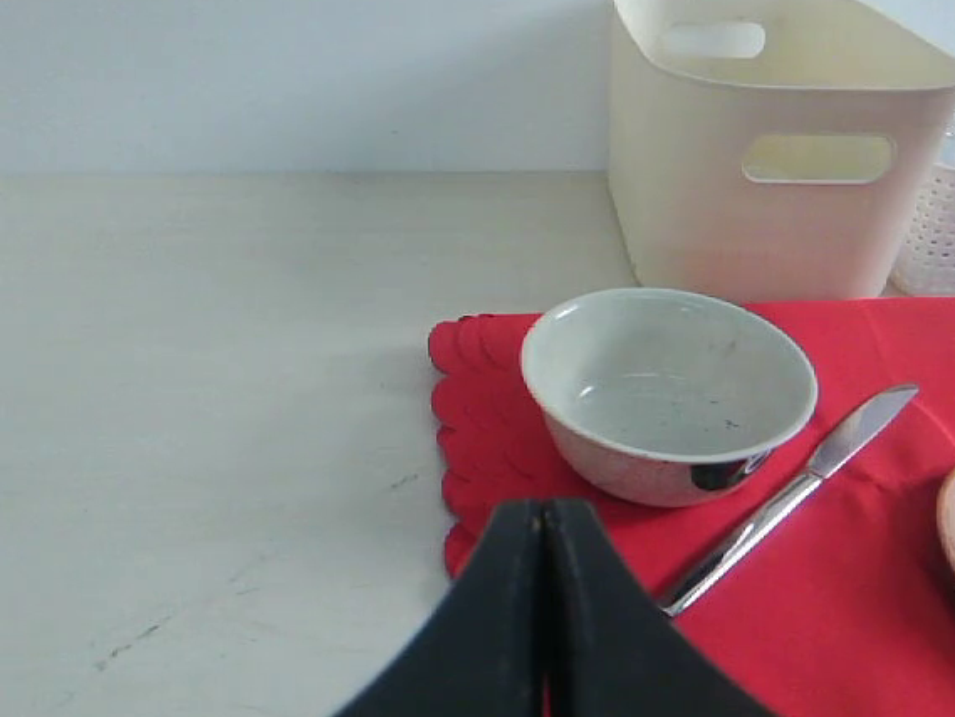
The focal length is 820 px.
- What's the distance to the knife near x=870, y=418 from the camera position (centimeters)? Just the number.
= 39.7
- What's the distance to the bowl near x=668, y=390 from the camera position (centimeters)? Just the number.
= 40.4
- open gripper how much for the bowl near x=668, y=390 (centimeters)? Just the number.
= 11.0
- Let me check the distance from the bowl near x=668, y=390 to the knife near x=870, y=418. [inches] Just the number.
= 3.8
